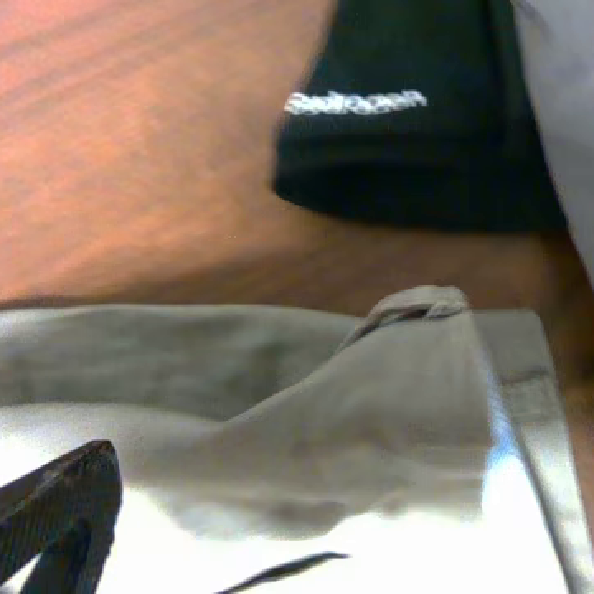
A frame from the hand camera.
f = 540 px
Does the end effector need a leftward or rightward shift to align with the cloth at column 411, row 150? right
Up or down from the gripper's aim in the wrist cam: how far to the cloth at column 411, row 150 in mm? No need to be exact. 39 up
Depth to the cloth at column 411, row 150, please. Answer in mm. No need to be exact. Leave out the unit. 188
